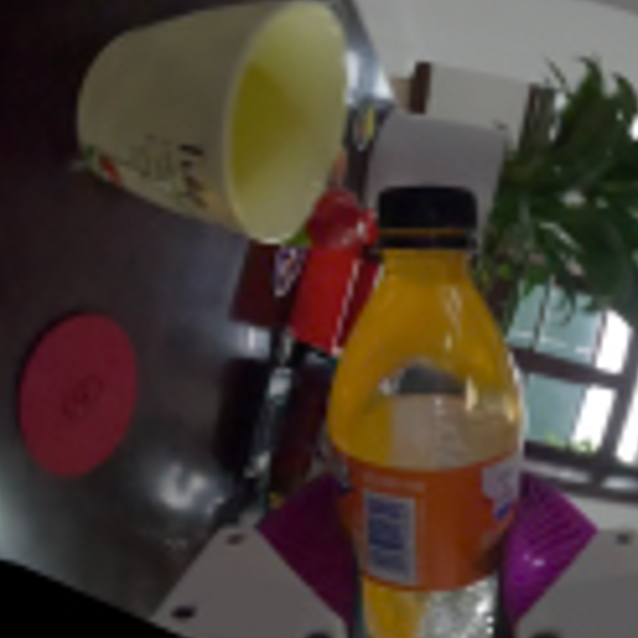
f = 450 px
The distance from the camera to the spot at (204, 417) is 0.340 m.
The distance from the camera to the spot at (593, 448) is 3.070 m.
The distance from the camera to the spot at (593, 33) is 0.831 m.
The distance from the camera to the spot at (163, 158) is 0.140 m.
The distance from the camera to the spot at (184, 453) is 0.322 m.
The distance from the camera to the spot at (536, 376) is 3.255 m.
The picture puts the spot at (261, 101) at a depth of 0.196 m.
